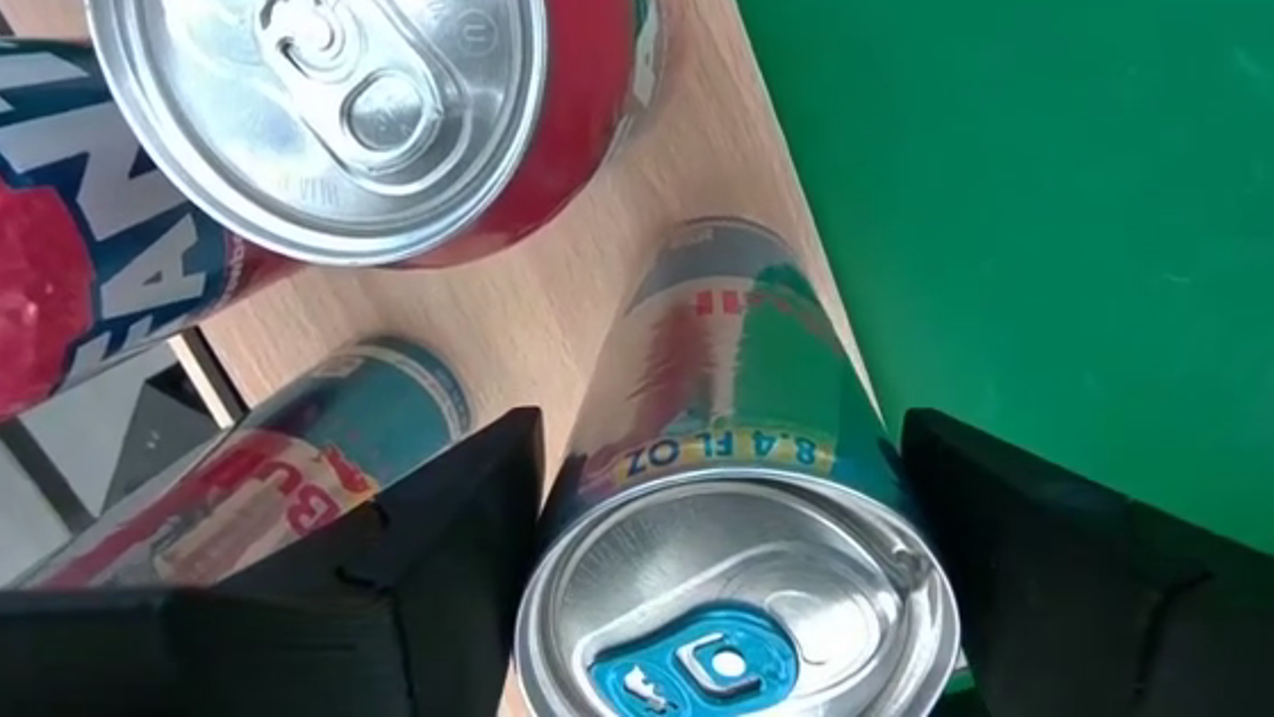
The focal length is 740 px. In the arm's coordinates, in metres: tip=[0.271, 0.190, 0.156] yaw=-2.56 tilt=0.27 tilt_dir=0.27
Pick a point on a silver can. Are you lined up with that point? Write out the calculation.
Silver can: pixel (738, 592)
Spot straight below the gripper: (726, 443)
Offset right in the picture ≈ 0.006 m
Offset up in the picture ≈ -0.006 m
Picture right, in the arm's axes = (cos(yaw), sin(yaw)) = (cos(-2.56), sin(-2.56)) = (-0.836, -0.549)
Picture up, in the arm's axes = (-sin(yaw), cos(yaw)) = (0.549, -0.836)
Move = offset right × picture right + offset up × picture up = 0.006 × (-0.836, -0.549) + (-0.006) × (0.549, -0.836) = (-0.008, 0.002) m
Goal = tip + move = (0.271, 0.190) + (-0.008, 0.002) = (0.263, 0.192) m
Length of the move = √((-0.008)² + 0.002²) = 0.008 m
Lined up (within 0.02 m)? 0.008 < 0.02, so yes
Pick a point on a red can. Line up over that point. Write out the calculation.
Red can: pixel (385, 87)
Spot straight below the gripper: (726, 443)
Offset right in the picture ≈ -0.041 m
Offset up in the picture ≈ 0.051 m
Picture right, in the arm's axes = (cos(yaw), sin(yaw)) = (cos(-2.56), sin(-2.56)) = (-0.836, -0.549)
Picture up, in the arm's axes = (-sin(yaw), cos(yaw)) = (0.549, -0.836)
Move = offset right × picture right + offset up × picture up = -0.041 × (-0.836, -0.549) + 0.051 × (0.549, -0.836) = (0.062, -0.020) m
Goal = tip + move = (0.271, 0.190) + (0.062, -0.020) = (0.333, 0.170) m
Length of the move = √(0.062² + (-0.020)²) = 0.065 m
Already lined up (within 0.02 m)? 0.065 ≥ 0.02, so no
